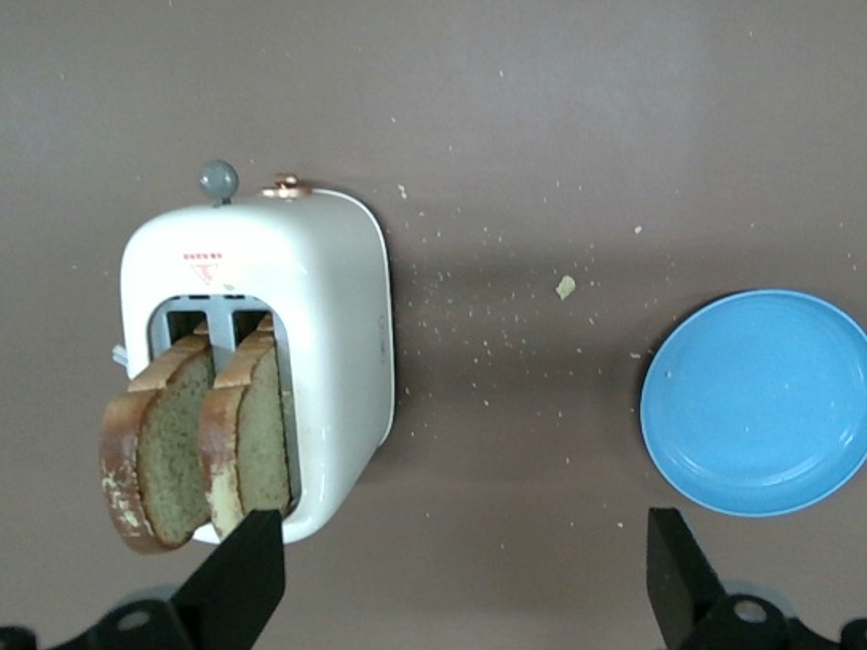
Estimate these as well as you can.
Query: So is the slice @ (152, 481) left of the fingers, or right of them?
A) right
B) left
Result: B
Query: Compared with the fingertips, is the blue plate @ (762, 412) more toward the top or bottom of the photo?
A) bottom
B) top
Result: B
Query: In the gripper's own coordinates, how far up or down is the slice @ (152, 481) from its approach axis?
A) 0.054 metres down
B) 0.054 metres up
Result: A
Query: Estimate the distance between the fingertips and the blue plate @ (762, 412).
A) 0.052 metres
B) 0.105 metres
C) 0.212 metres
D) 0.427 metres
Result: D
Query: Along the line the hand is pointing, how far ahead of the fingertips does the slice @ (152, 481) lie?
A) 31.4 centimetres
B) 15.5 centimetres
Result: B
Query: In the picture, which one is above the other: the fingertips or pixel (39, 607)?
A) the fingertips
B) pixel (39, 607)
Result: A
